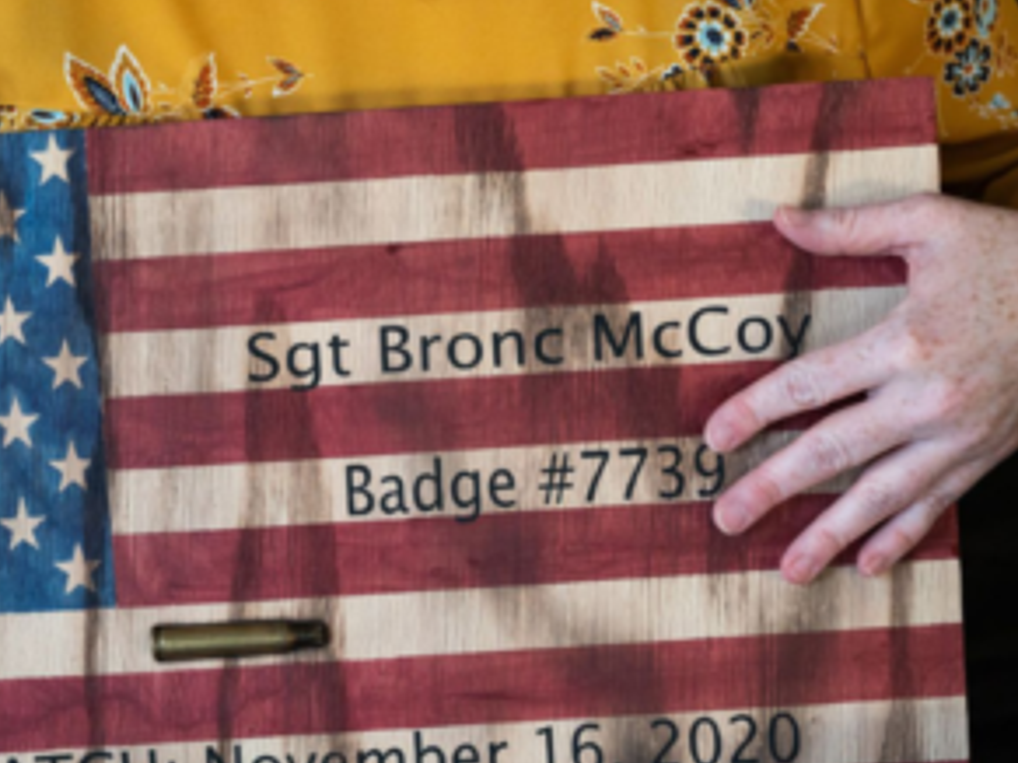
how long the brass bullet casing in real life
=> Around 5.0 cm.
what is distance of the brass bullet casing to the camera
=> Around 57.5 cm.
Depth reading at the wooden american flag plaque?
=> Around 57.3 cm.
